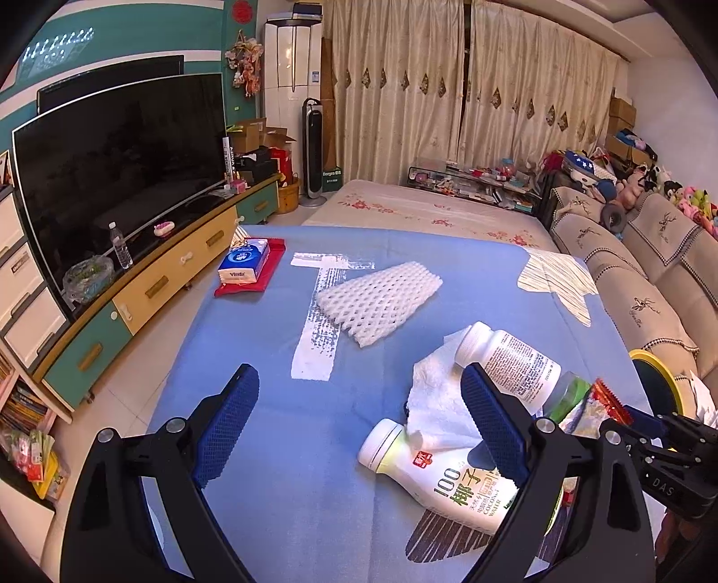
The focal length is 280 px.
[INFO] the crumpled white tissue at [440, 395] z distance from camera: 0.200 metres
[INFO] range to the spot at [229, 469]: 0.171 metres
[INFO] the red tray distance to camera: 0.364 metres
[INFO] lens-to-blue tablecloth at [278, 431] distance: 0.203 metres
